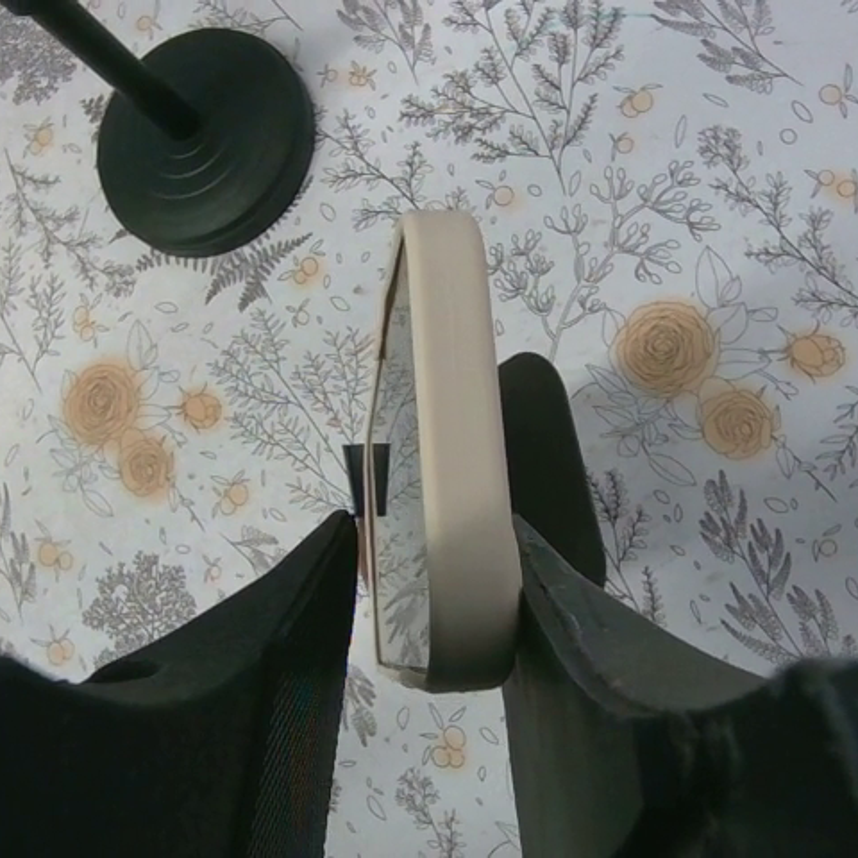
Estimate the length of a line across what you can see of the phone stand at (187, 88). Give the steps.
Physical size ~ 9.7 cm
Edge pixels: (98, 135), (271, 45)
Size in the image = sqrt((271 - 98)**2 + (135 - 45)**2) = 195 px
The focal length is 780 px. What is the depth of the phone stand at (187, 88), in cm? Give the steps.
Depth = focal length * physical size / size in the image = 780 * 9.7 / 195 = 38.8 cm
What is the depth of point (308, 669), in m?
0.095
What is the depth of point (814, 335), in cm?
29.7
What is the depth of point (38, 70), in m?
0.415
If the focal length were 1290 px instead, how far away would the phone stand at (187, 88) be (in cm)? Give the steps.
Depth = focal length * physical size / size in the image = 1290 * 9.7 / 195 = 64.2 cm
